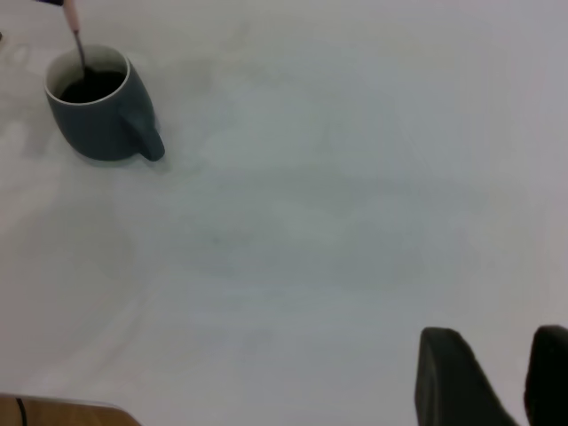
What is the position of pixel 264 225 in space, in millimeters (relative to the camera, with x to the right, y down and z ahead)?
(-15, 8, 538)

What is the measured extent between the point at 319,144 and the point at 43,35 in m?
0.370

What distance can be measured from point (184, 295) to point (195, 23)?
1.185ft

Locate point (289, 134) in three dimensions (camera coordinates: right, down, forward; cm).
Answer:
(1.2, -9.2, 59.5)

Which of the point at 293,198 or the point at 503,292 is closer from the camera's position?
the point at 503,292

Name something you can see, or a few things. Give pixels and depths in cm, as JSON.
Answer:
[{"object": "cup", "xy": [98, 129], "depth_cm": 52.5}]

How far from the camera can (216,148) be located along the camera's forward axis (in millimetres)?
585

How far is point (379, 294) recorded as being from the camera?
50.3 cm

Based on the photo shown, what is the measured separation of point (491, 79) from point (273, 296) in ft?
1.208

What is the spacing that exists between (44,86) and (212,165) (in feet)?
0.575

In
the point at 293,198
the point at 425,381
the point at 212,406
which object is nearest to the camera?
the point at 425,381

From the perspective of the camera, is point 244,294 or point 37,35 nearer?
point 244,294

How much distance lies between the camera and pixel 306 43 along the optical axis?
26.05 inches

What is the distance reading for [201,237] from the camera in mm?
532

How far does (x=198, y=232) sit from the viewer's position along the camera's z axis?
53.5cm

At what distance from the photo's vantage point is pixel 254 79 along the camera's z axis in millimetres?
634

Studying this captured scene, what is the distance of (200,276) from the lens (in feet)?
1.681

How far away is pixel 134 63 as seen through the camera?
646 millimetres
